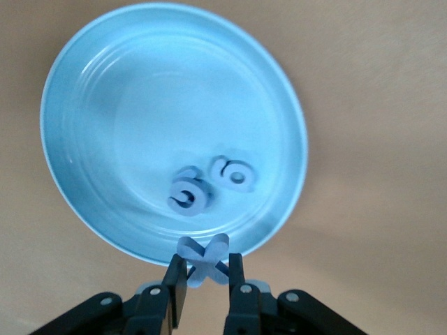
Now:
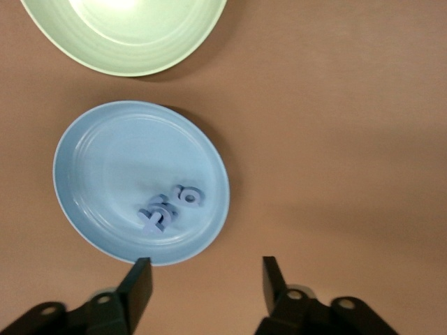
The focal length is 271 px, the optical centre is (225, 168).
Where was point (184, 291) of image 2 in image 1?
[204, 302]
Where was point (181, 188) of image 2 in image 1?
[227, 160]
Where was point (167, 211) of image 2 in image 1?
[202, 191]
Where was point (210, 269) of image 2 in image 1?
hidden
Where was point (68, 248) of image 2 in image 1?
[56, 226]
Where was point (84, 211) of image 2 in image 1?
[82, 178]
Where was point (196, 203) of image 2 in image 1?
[245, 185]
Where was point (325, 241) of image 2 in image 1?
[422, 264]
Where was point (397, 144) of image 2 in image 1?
out of view
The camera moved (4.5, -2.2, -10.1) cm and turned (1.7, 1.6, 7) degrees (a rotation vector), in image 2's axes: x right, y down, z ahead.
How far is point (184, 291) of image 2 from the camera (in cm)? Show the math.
Match in image 1: (204, 302)
Lens distortion: small
Without the rotation = (204, 302) rotated by (-1.7, -1.6, -7) degrees = (213, 314)
Parallax in x = 213 - 184 = 29 px
Pixels from centre = 213 - 225 = -12 px
Depth = (focal length * move right - pixels from centre * move ahead) / parallax = (271 * 4.5 - (-12) * (-10.1)) / 29 = (1219.5 - 121.2) / 29 = 1098.3 / 29 = 37.9 cm
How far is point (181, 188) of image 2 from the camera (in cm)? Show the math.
Match in image 1: (227, 160)
Lens distortion: small
Without the rotation = (227, 160) rotated by (-1.7, -1.6, -7) degrees = (219, 168)
Parallax in x = 219 - 181 = 38 px
Pixels from centre = 219 - 225 = -6 px
Depth = (focal length * move right - pixels from centre * move ahead) / parallax = (271 * 4.5 - (-6) * (-10.1)) / 38 = (1219.5 - 60.6) / 38 = 1158.9 / 38 = 30.5 cm
